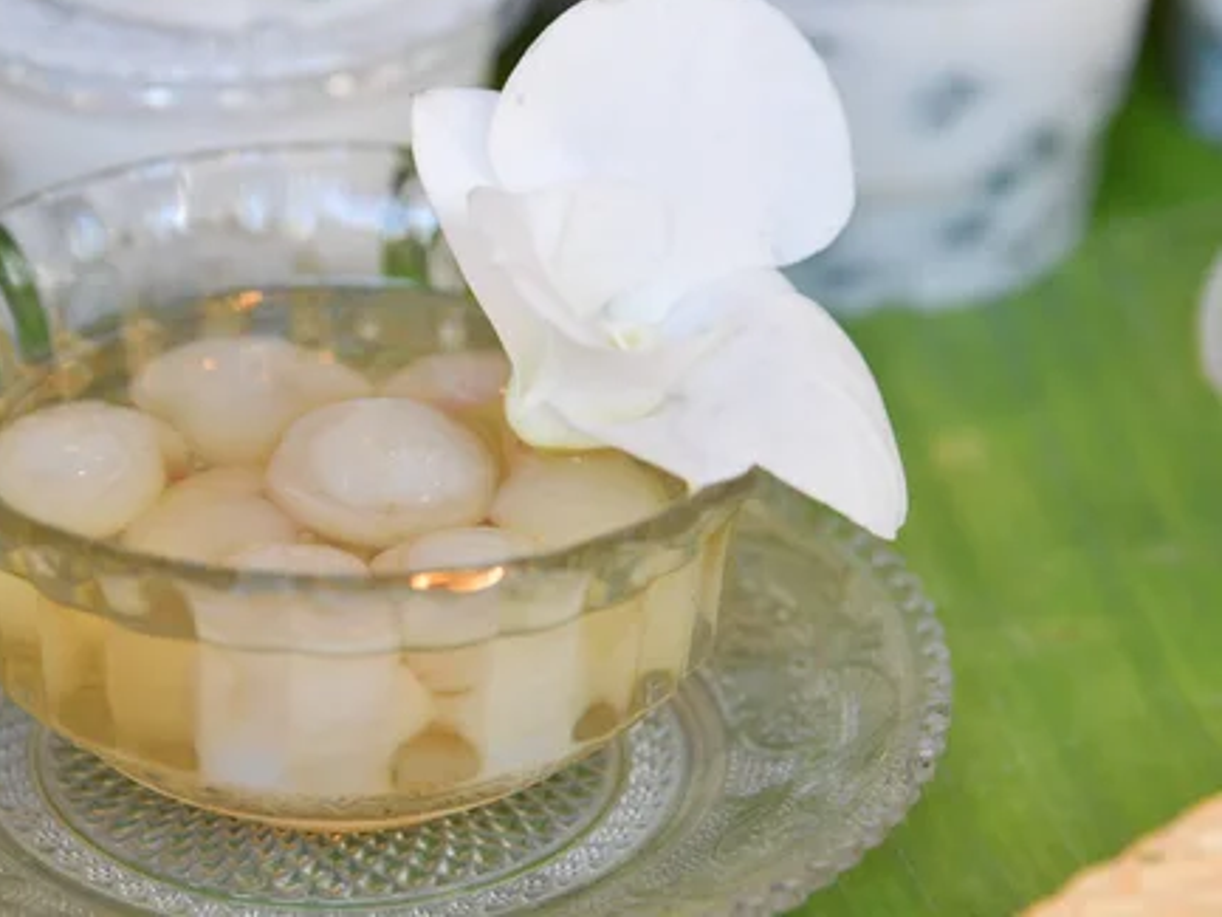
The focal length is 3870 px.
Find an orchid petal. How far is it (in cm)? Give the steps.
Pixel: (746, 399)
Opposite edges: (554, 351), (896, 441)
Size in pixels = sqrt((896 - 554)**2 + (441 - 351)**2) = 354 px
Actual size ~ 3.9 cm
Depth = focal length * actual size / size in pixels = 3870 * 3.9 / 354 = 42.6 cm
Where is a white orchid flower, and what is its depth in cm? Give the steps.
Pixel: (667, 241)
Opposite edges: (554, 26), (881, 534)
Size in pixels = sqrt((881 - 554)**2 + (534 - 26)**2) = 604 px
Actual size ~ 6.8 cm
Depth = focal length * actual size / size in pixels = 3870 * 6.8 / 604 = 43.6 cm
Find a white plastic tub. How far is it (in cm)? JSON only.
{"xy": [139, 77], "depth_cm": 53.7}
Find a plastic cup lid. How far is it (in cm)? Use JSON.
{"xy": [136, 55], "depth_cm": 53.9}
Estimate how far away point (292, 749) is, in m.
0.41
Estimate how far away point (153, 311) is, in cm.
48.9
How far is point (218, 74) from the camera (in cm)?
53.7
